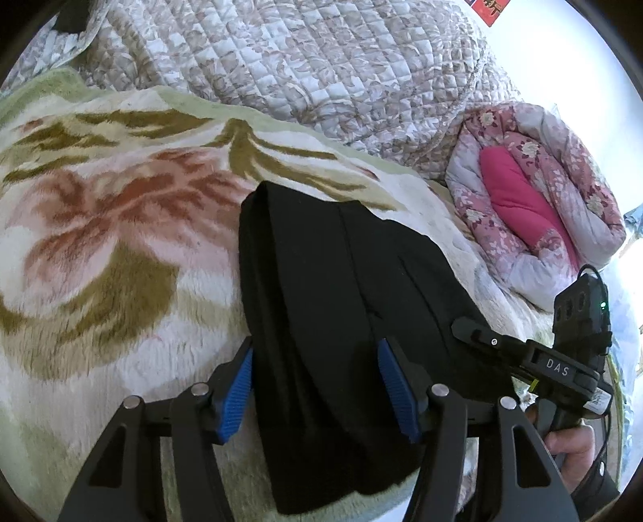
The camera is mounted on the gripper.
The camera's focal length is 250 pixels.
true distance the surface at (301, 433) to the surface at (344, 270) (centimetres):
10
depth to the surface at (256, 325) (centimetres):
12
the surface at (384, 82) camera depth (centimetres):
35
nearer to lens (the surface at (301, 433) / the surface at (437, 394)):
surface at (437, 394)
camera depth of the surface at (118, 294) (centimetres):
10
